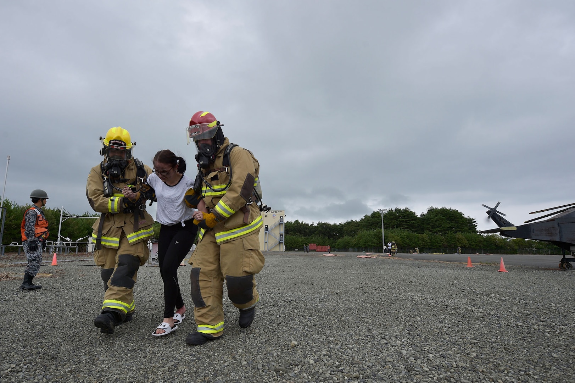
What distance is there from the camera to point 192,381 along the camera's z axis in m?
2.05

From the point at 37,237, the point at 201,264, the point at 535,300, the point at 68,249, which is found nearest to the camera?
the point at 201,264

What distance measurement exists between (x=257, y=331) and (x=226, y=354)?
23.7 inches

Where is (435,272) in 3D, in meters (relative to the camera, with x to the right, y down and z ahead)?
(5.09, 2.78, 10.32)

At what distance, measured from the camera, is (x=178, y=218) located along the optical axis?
3193mm

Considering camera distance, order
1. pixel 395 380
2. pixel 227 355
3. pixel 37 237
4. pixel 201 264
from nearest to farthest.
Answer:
pixel 395 380 → pixel 227 355 → pixel 201 264 → pixel 37 237

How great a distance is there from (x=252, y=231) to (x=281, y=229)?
54193 mm

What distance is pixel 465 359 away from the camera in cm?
239

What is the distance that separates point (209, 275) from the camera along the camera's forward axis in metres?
2.92

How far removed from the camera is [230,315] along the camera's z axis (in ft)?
12.0

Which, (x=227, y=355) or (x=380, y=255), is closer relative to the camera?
(x=227, y=355)

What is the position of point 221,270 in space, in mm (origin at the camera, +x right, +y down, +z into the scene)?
(-663, 791, 3004)

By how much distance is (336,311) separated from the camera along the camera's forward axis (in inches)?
155

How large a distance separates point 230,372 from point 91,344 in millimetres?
1449

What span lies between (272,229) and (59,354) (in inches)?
2149

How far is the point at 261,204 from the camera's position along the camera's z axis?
11.4 ft

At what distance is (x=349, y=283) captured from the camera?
278 inches

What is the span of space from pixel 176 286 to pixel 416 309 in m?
3.10

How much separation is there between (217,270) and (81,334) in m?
1.46

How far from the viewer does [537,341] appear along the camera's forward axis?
2.83 m

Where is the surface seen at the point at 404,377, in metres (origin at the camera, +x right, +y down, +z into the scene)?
(0.81, 1.29, 2.09)

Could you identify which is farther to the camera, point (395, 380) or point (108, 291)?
point (108, 291)

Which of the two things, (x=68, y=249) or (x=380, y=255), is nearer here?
(x=68, y=249)
